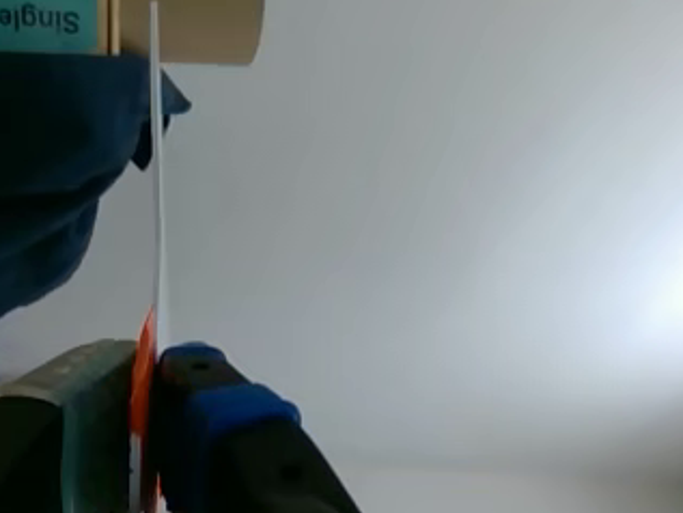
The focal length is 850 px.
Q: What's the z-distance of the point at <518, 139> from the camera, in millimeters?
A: 1315
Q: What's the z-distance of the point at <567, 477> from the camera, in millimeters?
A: 2524
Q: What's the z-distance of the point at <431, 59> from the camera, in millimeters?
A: 1179
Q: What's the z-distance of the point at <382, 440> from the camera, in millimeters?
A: 2317
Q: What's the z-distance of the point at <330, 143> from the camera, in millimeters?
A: 1311
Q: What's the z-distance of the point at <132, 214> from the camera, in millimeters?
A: 1436
